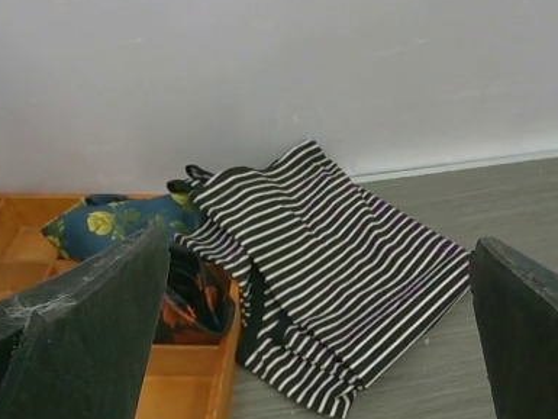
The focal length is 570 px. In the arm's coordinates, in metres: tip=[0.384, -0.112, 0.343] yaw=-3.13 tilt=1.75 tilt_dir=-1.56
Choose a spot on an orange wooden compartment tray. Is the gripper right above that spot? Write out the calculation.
Orange wooden compartment tray: at (183, 412)
Where the gripper would land: below the image
Gap right in the image ~ -0.116 m
Gap up in the image ~ 0.119 m
Image right, in the arm's axes = (cos(yaw), sin(yaw)) = (cos(-3.13), sin(-3.13)) = (-1.000, -0.012)
Image up, in the arm's axes = (-sin(yaw), cos(yaw)) = (0.012, -1.000)
Move = gap right * image right + gap up * image up = -0.116 * (-1.000, -0.012) + 0.119 * (0.012, -1.000) = (0.117, -0.118) m
New position = tip + move = (0.384, -0.112) + (0.117, -0.118) = (0.501, -0.230) m
Length of the move = sqrt(0.117**2 + (-0.118)**2) = 0.166 m
Lined up (within 0.02 m)? 0.166 >= 0.02, so no
